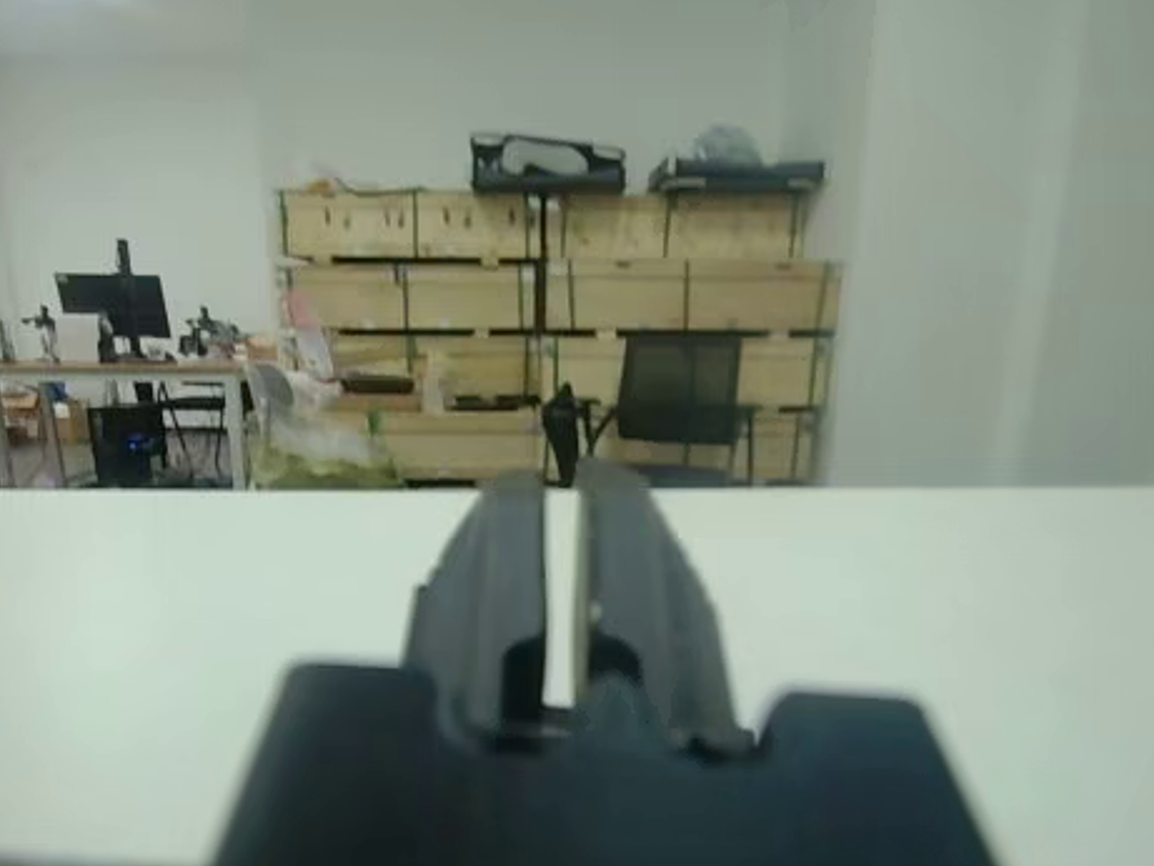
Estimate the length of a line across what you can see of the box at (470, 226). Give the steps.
Actual size ≈ 41.4 cm
Endpoints: (416, 226), (529, 226)
Size in pixels = 529 - 416 = 113 px
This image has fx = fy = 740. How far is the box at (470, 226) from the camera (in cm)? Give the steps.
Depth = focal length · actual size / size in pixels = 740 · 41.4 / 113 = 271.1 cm
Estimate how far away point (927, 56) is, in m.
2.21
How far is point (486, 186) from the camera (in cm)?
253.6
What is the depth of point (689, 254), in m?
2.75
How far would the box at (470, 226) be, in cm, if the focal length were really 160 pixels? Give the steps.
Depth = focal length · actual size / size in pixels = 160 · 41.4 / 113 = 58.6 cm
